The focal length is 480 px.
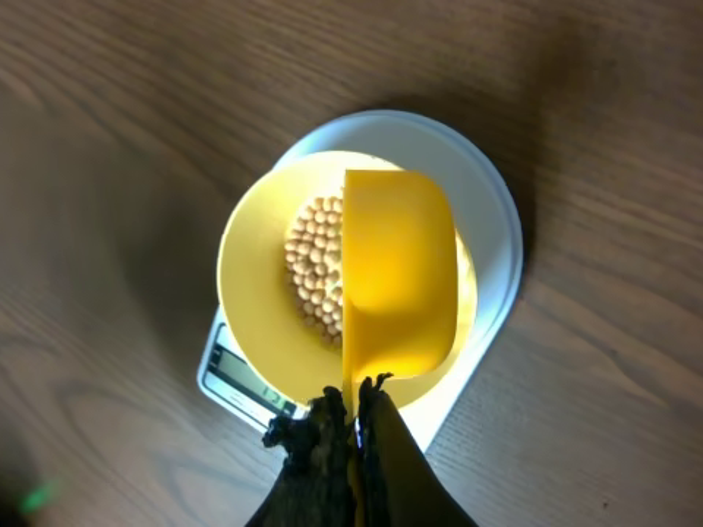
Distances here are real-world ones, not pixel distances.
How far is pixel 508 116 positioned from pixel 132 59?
0.249 m

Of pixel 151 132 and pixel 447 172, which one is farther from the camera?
pixel 151 132

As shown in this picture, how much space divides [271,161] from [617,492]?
27.6 centimetres

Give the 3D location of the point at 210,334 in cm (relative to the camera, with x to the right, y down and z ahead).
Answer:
(-9.3, 4.6, 30.9)

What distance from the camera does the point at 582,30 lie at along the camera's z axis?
236 millimetres

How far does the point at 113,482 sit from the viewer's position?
386 millimetres

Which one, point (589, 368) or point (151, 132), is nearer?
point (589, 368)

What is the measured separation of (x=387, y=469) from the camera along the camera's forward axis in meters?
0.065

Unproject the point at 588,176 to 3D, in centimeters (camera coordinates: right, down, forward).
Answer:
(12.1, -4.5, 24.6)

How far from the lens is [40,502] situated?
0.419 metres

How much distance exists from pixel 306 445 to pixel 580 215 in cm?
22.1

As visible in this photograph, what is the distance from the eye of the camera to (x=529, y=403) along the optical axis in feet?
0.893

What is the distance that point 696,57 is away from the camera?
224 mm

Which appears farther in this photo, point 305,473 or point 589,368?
point 589,368

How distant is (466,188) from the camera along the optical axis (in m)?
0.220

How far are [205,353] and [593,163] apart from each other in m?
0.256

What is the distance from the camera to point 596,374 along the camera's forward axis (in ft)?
0.848

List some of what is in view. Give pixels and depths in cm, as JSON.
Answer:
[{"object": "bowl", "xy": [246, 278], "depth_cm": 23.4}, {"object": "spoon", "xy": [396, 278], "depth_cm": 10.5}, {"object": "beans", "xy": [312, 267], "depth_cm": 24.9}]
